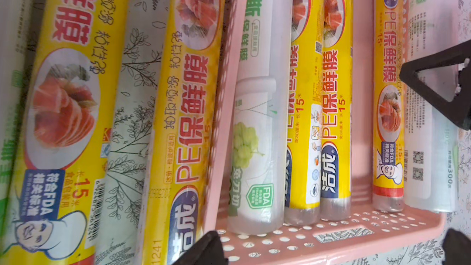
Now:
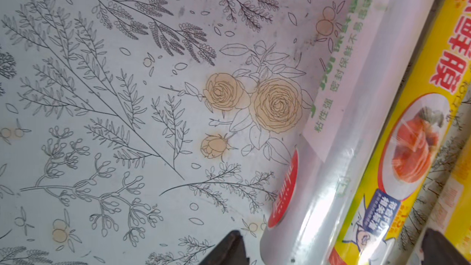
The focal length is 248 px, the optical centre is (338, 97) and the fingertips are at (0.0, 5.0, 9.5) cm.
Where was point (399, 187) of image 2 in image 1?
[55, 155]
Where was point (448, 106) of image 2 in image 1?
[86, 58]
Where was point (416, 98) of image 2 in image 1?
[43, 58]
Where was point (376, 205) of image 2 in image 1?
[29, 187]
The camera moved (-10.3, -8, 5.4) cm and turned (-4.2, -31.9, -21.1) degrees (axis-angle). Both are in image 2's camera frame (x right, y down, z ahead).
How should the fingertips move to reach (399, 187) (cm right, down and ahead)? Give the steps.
Match in image 1: (55, 155)
Lens distortion: small
Corrected for the turn = (55, 155) rotated by (4.2, 31.9, 21.1) degrees = (263, 69)
Parallax in x = 263 - 399 = -136 px
Pixels from centre = 263 - 338 = -75 px
Depth = (focal length * move right - pixels from centre * move ahead) / parallax = (248 * (-10.3) - (-75) * 5.4) / (-136) = (-2554.4 - (-405)) / (-136) = -2149.4 / (-136) = 15.8 cm
Right of the camera ~ 3.9 cm
Down from the camera ~ 5.3 cm
Offset = (right, down, depth) - fingertips = (3.9, 5.3, 15.8) - (0.0, 5.0, 9.5) = (3.9, 0.3, 6.3) cm
Is that point where the fingertips would close? no
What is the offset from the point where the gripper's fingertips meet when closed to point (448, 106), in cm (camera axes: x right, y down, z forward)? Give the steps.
Match in image 1: (86, 58)
Lens distortion: small
Corrected for the turn = (86, 58) rotated by (4.2, 31.9, 21.1) degrees = (297, 7)
Parallax in x = 297 - 448 = -151 px
Pixels from centre = 297 - 338 = -41 px
Depth = (focal length * move right - pixels from centre * move ahead) / parallax = (248 * (-10.3) - (-41) * 5.4) / (-151) = (-2554.4 - (-221.4)) / (-151) = -2333 / (-151) = 15.5 cm
Right of the camera = (x - centre x) * depth / focal length = (448 - 338) * 15.5 / 248 = 6.9 cm
Down from the camera = (y - centre y) * depth / focal length = (106 - 97) * 15.5 / 248 = 0.6 cm
Offset = (right, down, depth) - fingertips = (6.9, 0.6, 15.5) - (0.0, 5.0, 9.5) = (6.9, -4.4, 6.0) cm
Is that point where the fingertips would close? no
